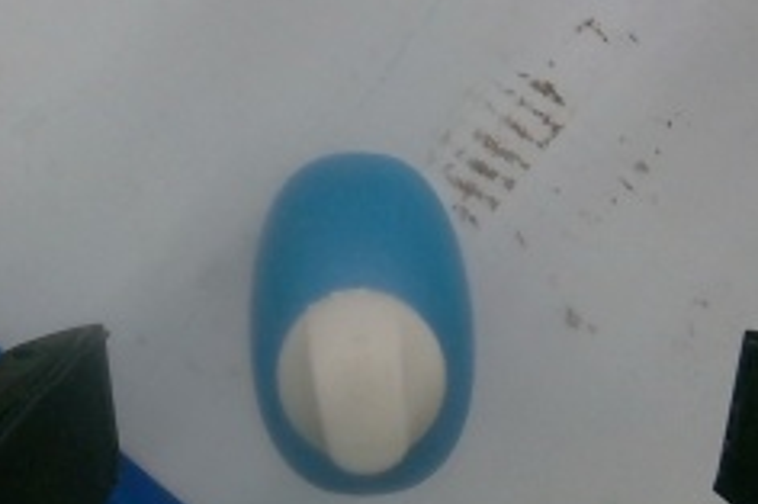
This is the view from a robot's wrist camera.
the white cap width estimate:
3.2 cm.
depth reading for the white cap:
12.7 cm.
